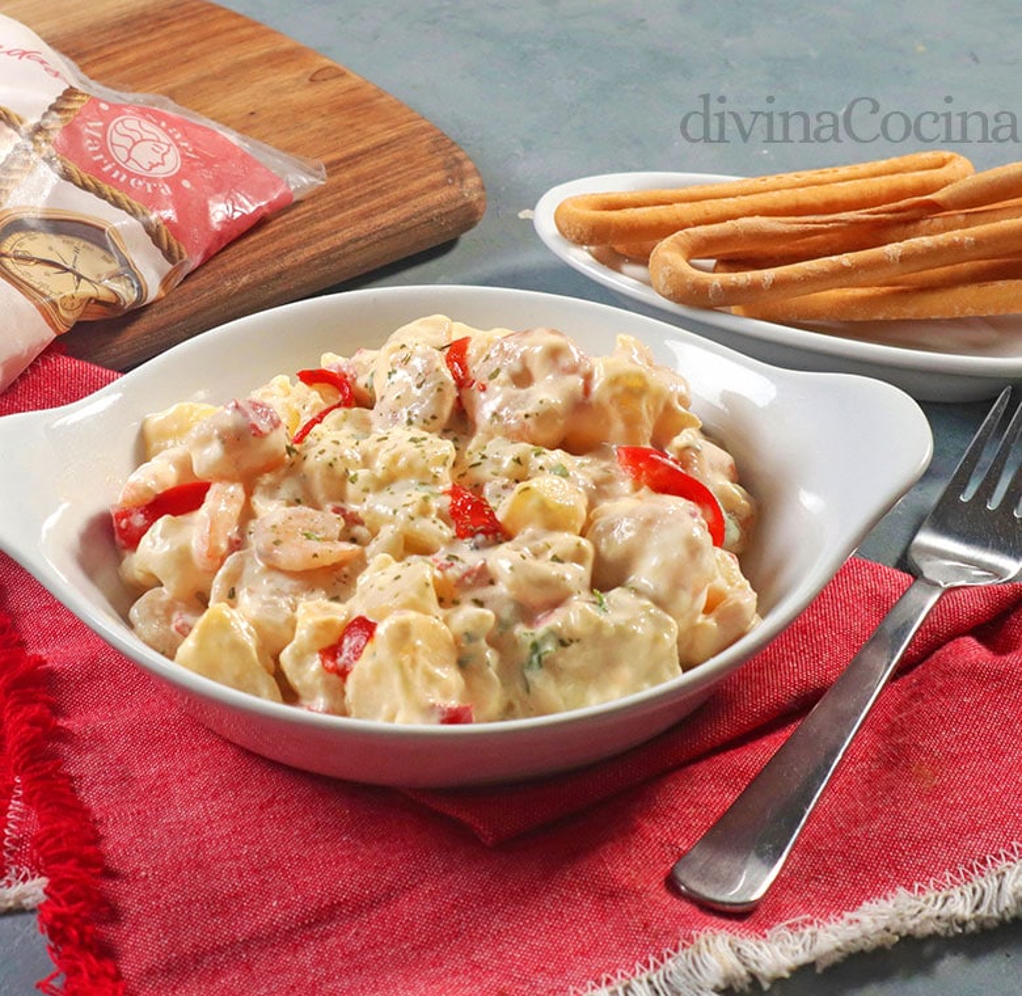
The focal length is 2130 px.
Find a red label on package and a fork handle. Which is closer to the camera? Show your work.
Red label on package: pixel (174, 171), depth ≈ 62.7 cm
Fork handle: pixel (797, 773), depth ≈ 42.0 cm
Compare the depths: 42.0 < 62.7
Closer to the camera: fork handle
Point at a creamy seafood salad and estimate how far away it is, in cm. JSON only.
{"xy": [442, 531], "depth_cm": 43.6}
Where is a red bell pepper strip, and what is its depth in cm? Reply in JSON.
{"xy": [672, 484], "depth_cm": 44.9}
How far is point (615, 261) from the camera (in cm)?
60.0
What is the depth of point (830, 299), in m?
0.561
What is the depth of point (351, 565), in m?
0.436
